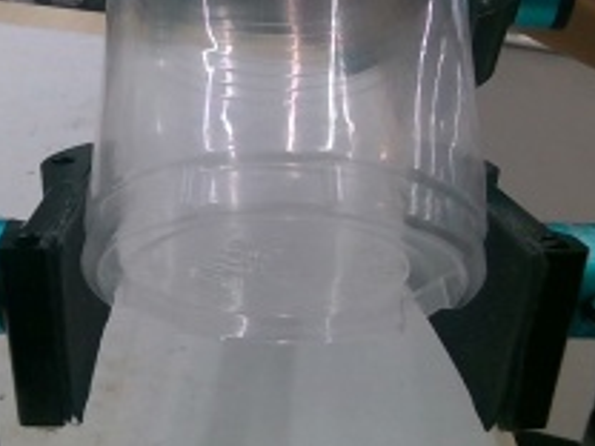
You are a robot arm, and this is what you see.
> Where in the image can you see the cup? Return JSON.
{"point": [287, 130]}
